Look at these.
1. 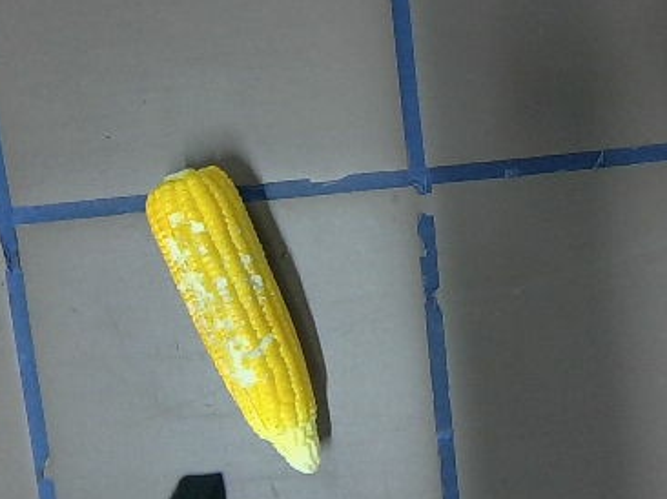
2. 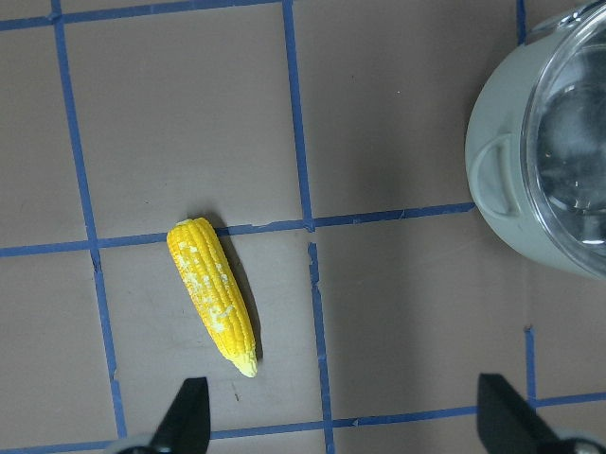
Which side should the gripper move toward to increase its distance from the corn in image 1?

right

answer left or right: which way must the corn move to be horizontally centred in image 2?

right

